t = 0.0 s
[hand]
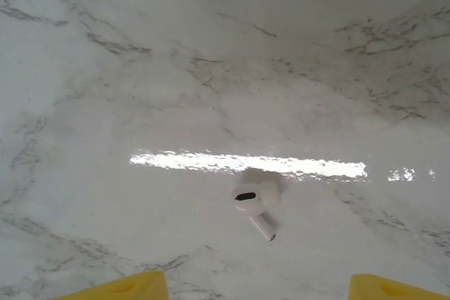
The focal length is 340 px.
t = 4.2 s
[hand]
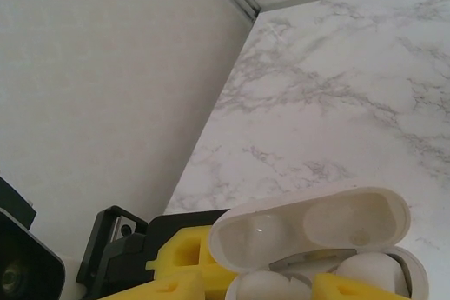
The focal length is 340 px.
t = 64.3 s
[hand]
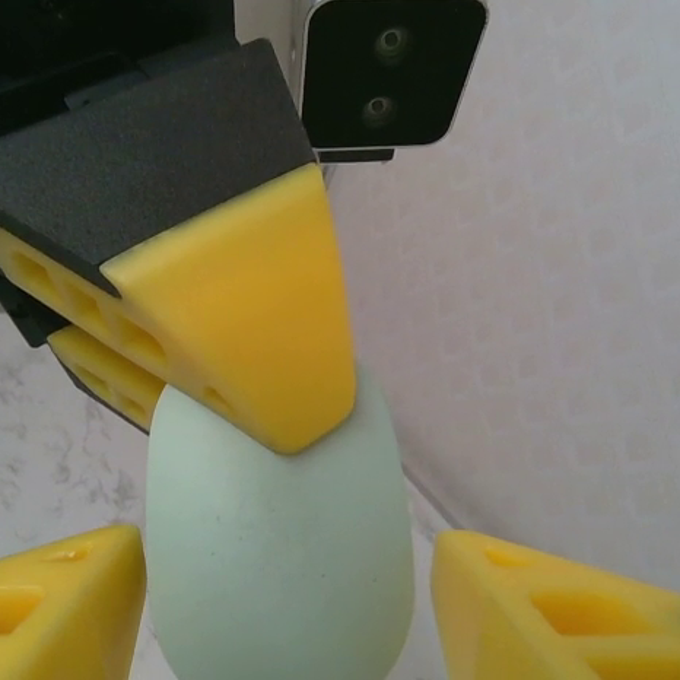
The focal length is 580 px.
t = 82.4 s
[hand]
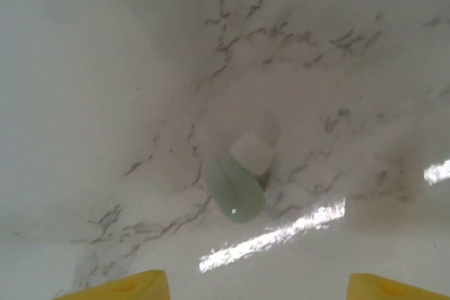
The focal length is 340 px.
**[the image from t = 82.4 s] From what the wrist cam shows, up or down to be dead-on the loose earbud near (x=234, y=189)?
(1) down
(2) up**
2

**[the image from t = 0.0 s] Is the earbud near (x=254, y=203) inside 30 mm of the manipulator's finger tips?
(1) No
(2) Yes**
1

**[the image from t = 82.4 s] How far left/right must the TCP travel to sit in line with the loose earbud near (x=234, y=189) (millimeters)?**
Left: 8 mm.

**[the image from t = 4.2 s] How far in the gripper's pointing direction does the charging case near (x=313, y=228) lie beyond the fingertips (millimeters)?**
10 mm.

